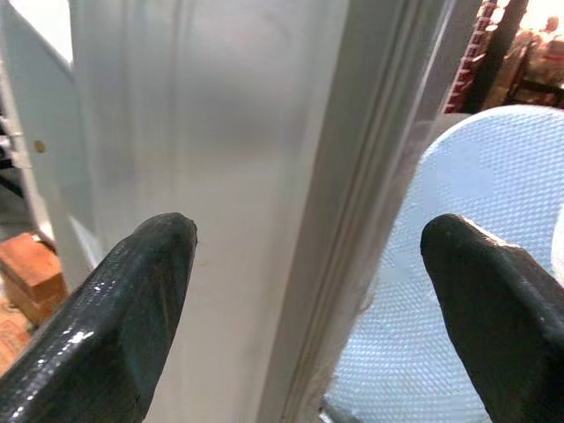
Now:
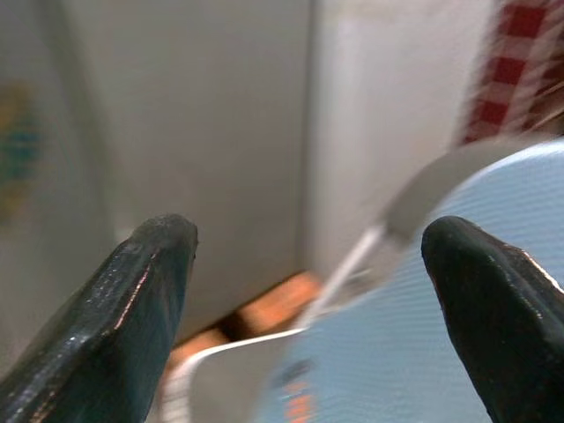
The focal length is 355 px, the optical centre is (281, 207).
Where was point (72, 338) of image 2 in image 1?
on the gripper
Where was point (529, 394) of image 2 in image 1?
on the gripper
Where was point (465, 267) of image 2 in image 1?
on the gripper
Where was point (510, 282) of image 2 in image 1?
on the gripper
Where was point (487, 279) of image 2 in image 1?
on the gripper
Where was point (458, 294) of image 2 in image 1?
on the gripper
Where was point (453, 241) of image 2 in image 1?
on the gripper
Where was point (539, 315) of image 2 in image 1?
on the gripper
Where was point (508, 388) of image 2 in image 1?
on the gripper
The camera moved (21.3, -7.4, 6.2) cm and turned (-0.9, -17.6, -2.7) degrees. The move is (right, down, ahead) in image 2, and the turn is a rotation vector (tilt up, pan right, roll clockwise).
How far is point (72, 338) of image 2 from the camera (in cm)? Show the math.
In image 1: it moves with the camera, so can't triangulate
Depth ≈ 5.5 cm
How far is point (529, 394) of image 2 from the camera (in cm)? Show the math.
In image 1: it moves with the camera, so can't triangulate
Depth ≈ 6.2 cm
